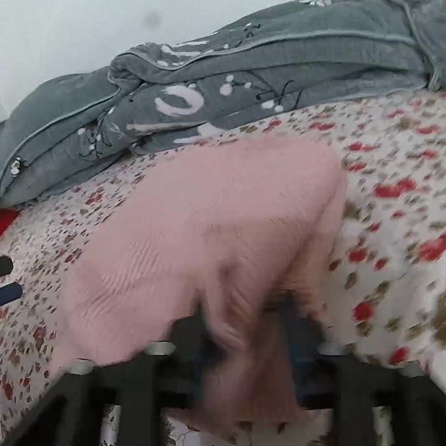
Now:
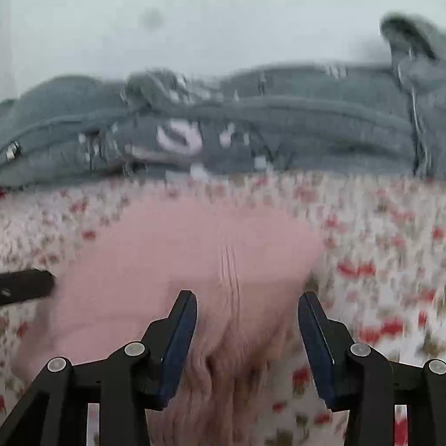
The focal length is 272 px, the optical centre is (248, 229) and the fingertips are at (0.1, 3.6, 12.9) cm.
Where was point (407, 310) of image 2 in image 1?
out of view
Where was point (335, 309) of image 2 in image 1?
[382, 229]
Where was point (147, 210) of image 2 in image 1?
[161, 177]
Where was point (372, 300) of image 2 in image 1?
[421, 215]
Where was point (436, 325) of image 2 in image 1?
out of view
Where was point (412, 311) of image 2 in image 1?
out of view
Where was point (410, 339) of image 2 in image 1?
out of view
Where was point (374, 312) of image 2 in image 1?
[426, 227]
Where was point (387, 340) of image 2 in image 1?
out of view
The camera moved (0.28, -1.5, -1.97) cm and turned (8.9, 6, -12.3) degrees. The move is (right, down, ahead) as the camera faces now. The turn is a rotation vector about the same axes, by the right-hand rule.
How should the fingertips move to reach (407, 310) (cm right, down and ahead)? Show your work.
Same point in image 1: out of view, so can't triangulate
Estimated depth ≈ 17.0 cm
Right of the camera ≈ 11.8 cm
Down from the camera ≈ 6.0 cm
Offset = (right, down, depth) - fingertips = (11.8, 6.0, 17.0) - (0.1, 3.6, 12.9) = (11.7, 2.4, 4.1) cm
If I closed now, would that point be between the fingertips? no
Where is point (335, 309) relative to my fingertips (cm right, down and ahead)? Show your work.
Same point in image 1: (382, 229)
Lens distortion: too large to triangulate
Estimated depth ≈ 19.4 cm
Right of the camera ≈ 6.7 cm
Down from the camera ≈ 6.1 cm
Offset = (right, down, depth) - fingertips = (6.7, 6.1, 19.4) - (0.1, 3.6, 12.9) = (6.6, 2.5, 6.5) cm
If I closed now, would that point be between the fingertips? no
